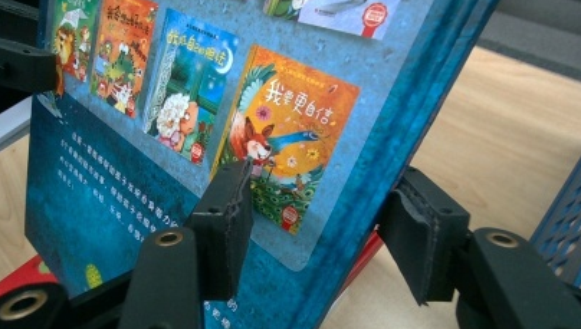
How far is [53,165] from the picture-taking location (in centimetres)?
18.7

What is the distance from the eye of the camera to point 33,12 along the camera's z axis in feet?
0.601

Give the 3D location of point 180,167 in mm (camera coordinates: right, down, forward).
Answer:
(-42, 1, 119)

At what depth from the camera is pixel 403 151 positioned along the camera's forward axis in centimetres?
7.3

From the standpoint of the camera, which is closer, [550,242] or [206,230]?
[206,230]

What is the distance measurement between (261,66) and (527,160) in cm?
28.1

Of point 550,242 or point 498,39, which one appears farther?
point 498,39

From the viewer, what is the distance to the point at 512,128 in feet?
0.954

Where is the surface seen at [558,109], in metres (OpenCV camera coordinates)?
(0.256, -0.052, 0.297)

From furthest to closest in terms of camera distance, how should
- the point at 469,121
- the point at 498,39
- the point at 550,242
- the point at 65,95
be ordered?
the point at 498,39
the point at 469,121
the point at 550,242
the point at 65,95

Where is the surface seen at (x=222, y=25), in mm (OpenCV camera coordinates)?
(-22, -44, 98)

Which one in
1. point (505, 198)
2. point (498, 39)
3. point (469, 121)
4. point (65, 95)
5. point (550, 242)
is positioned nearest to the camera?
point (65, 95)

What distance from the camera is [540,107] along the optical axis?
30.1 cm

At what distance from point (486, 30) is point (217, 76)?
61.01 inches

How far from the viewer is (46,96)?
183 mm

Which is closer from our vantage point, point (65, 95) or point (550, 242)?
point (65, 95)

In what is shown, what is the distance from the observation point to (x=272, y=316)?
95 millimetres

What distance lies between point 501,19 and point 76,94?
164.5cm

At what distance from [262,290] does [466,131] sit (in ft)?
0.897

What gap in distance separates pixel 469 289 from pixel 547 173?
0.268 meters

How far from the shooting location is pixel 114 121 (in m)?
0.152

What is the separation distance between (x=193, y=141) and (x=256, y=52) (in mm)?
40

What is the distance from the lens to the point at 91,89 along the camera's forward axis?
15.9 cm
